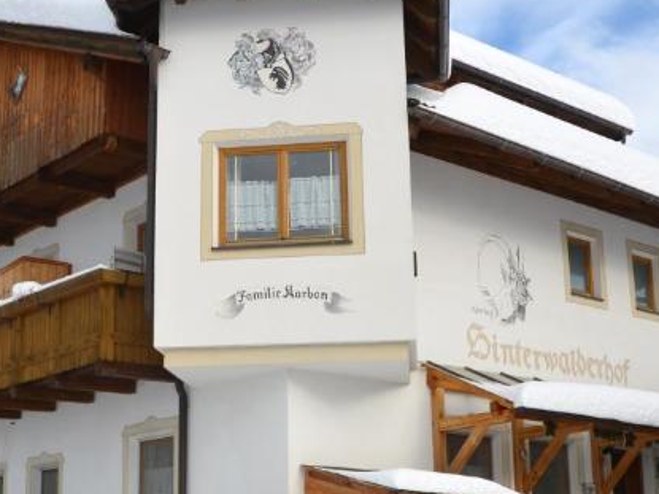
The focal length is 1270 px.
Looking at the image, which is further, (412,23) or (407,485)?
(412,23)

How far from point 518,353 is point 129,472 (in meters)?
5.83

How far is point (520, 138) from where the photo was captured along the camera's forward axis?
1734 cm

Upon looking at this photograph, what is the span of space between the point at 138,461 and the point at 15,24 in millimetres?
6796

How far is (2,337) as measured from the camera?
17847 millimetres

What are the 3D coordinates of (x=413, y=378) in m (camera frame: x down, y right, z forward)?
(1.72, 1.09, 16.79)

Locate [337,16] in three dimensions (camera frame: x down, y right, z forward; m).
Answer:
(-2.88, 0.09, 15.96)

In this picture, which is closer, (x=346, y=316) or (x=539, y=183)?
(x=346, y=316)

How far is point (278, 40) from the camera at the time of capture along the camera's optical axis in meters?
16.0

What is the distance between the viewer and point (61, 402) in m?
19.1

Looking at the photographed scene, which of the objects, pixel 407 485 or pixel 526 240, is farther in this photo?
pixel 526 240

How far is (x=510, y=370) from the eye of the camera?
1844 centimetres

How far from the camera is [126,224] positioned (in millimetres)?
18192

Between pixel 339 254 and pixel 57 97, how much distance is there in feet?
17.6

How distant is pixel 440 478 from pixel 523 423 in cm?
271

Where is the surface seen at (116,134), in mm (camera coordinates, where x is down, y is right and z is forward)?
(-1497, -2821, 16702)

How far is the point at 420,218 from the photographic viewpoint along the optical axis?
58.0 feet

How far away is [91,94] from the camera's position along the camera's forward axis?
17186 mm

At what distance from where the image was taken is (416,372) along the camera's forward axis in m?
16.8

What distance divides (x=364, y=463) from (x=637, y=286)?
24.9 ft

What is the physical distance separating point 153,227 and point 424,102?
12.4ft
